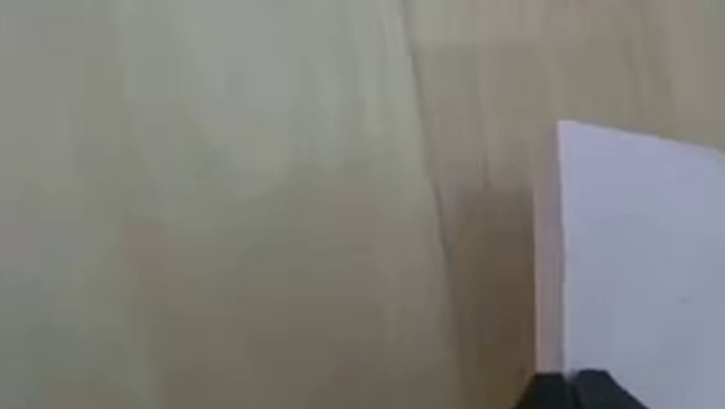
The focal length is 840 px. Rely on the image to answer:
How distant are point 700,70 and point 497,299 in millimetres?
59

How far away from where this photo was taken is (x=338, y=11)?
146mm

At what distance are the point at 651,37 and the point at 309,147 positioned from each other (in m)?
0.066

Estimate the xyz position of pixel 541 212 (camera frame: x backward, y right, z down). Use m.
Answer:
(-0.141, 0.031, 0.001)

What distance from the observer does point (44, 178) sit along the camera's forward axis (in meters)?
0.138

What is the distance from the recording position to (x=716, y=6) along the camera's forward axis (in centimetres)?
15.4

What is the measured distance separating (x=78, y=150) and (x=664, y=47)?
103mm

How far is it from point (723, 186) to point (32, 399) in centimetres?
12.1

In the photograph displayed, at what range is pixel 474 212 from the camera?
0.470ft

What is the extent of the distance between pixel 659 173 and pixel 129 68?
90 mm

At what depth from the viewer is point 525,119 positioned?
0.147m

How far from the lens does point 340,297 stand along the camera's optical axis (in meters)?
0.139

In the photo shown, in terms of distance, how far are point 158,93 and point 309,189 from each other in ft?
0.092

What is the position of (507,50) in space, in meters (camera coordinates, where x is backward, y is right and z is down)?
(-0.148, 0.026, -0.027)

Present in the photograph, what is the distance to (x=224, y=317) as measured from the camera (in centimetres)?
13.8

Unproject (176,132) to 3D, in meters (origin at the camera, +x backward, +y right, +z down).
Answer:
(-0.141, -0.029, -0.011)

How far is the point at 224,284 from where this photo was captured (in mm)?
138

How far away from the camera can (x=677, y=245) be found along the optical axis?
14.2 centimetres
